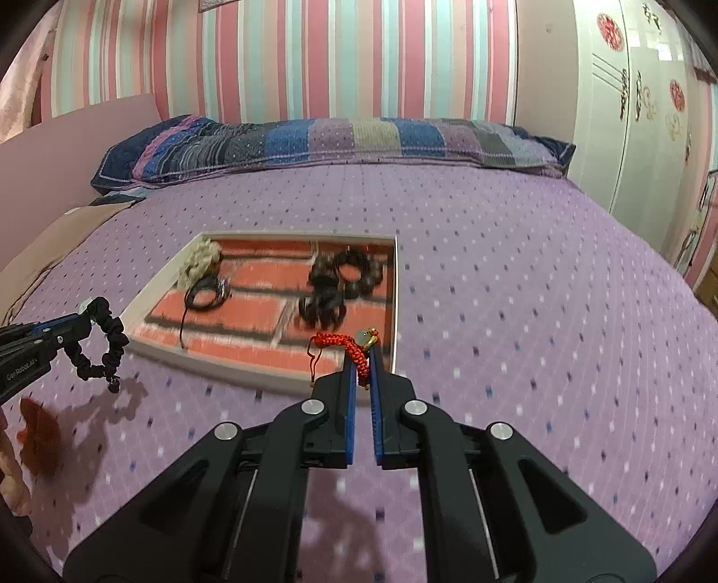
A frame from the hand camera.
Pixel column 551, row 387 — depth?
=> approx. 8.6 in
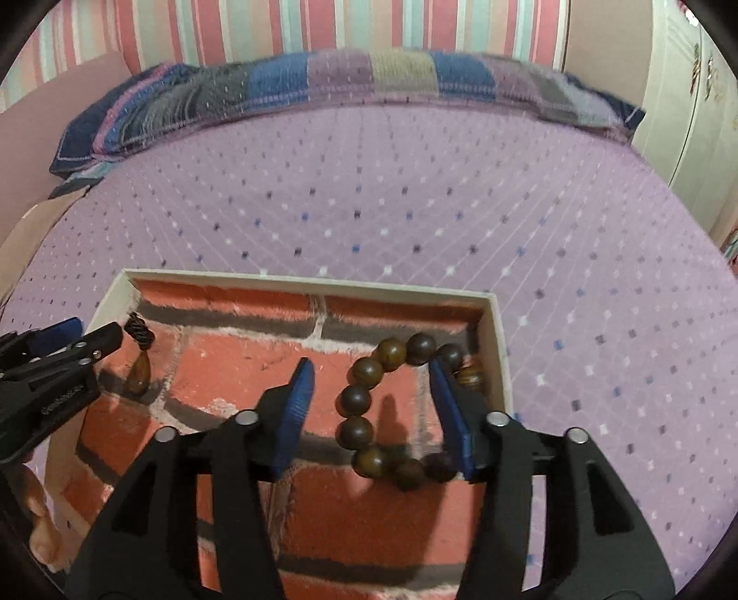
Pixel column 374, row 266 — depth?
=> approx. 9.4 in
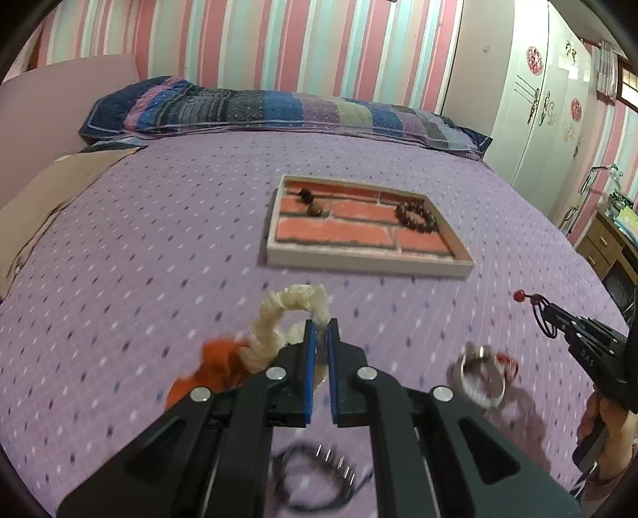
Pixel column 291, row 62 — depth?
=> approx. 47.3 in
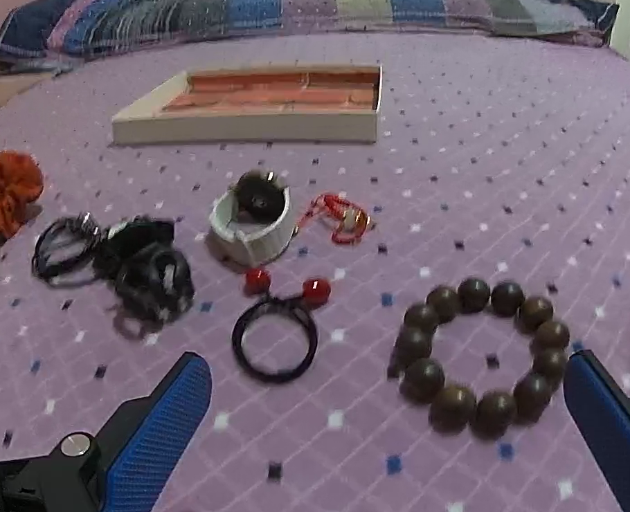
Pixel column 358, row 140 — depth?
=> approx. 17.8 in
